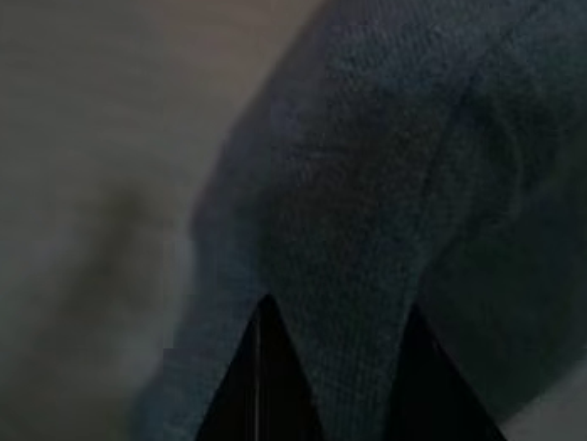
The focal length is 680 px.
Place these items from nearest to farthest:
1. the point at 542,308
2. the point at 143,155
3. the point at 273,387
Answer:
the point at 273,387
the point at 542,308
the point at 143,155

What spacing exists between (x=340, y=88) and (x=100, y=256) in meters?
0.753

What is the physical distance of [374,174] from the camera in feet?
0.280

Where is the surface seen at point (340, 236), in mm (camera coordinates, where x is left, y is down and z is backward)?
(-6, 2, -83)

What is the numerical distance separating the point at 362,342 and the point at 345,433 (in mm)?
10

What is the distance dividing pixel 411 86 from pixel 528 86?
18 millimetres

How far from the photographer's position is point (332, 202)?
0.281 ft

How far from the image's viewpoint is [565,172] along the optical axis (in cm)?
11.0

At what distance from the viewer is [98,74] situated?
0.853 metres

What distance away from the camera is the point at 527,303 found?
0.410 feet

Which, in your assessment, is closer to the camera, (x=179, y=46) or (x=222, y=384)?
(x=222, y=384)

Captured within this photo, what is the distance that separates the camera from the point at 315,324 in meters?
0.081

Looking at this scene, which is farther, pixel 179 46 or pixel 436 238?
pixel 179 46

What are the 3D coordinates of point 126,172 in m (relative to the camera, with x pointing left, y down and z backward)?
(0.201, -0.058, -0.820)

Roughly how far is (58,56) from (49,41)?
2.6 cm

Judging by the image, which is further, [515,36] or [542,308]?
[542,308]

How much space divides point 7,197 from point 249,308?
0.817 m

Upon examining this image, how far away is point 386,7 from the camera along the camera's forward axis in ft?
0.326

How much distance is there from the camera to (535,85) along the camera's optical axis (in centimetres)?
9.6

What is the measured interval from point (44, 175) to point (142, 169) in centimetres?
12.5

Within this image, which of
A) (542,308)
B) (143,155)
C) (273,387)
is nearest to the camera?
(273,387)

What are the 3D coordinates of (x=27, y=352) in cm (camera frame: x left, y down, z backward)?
(31.5, 15.6, -80.4)

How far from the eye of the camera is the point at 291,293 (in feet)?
0.276
